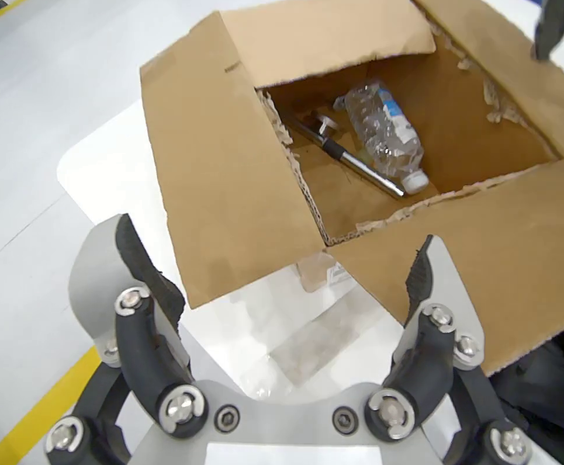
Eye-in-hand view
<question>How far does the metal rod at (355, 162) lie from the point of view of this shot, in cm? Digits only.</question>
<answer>39.8</answer>
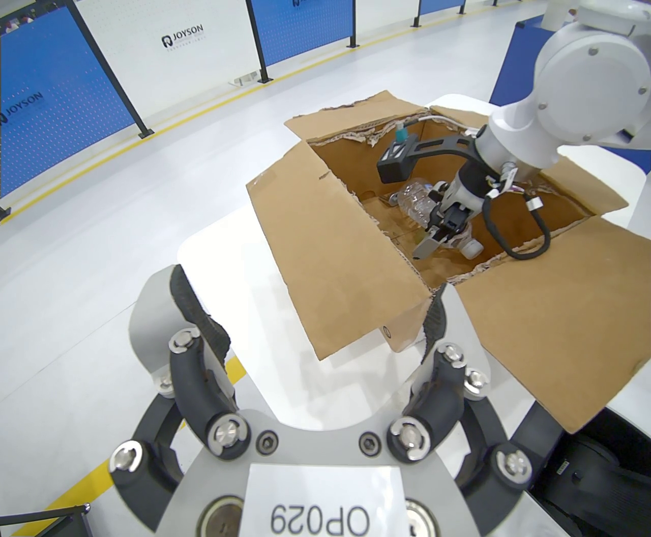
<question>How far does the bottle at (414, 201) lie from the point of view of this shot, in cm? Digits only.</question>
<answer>44.2</answer>
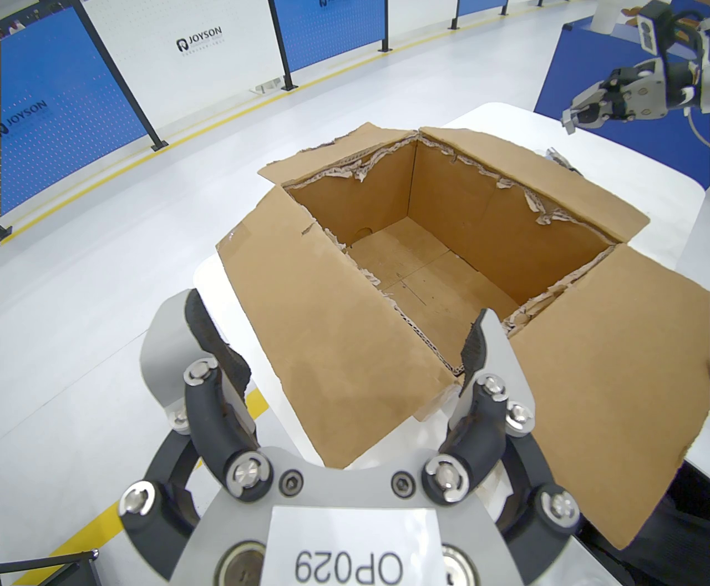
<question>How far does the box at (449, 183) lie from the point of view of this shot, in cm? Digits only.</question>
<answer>39.8</answer>
